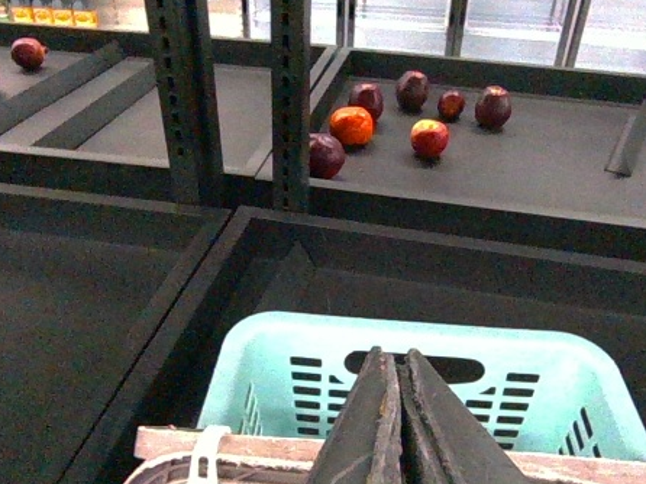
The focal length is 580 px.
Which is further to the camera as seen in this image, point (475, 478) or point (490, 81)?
point (490, 81)

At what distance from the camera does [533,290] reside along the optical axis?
76.1 cm

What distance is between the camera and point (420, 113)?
1.365 m

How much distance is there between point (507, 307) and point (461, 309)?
0.062m

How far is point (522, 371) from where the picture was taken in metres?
0.439

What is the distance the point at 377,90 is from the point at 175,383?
89.5cm

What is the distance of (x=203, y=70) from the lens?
769mm

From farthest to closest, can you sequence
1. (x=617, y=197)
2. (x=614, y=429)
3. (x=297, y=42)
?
(x=617, y=197)
(x=297, y=42)
(x=614, y=429)

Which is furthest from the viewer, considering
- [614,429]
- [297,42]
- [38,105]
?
[38,105]

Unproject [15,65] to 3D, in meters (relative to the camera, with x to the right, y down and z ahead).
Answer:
(-0.822, -0.471, 1.562)

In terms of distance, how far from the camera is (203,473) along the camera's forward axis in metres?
0.221

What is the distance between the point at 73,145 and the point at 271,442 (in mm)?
1144

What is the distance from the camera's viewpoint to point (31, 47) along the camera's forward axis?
1.506m

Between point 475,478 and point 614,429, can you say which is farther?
point 614,429

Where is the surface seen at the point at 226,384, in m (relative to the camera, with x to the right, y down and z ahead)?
(-0.065, 0.097, 0.396)

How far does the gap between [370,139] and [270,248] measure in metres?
0.506

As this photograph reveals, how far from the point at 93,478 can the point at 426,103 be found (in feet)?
3.891

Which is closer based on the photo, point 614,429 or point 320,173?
point 614,429

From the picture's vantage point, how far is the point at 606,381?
397mm

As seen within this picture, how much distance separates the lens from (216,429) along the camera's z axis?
23.3cm

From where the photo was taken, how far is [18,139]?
48.44 inches

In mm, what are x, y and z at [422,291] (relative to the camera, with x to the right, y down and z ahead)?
(136, 68, 785)

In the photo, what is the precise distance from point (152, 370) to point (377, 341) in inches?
9.68
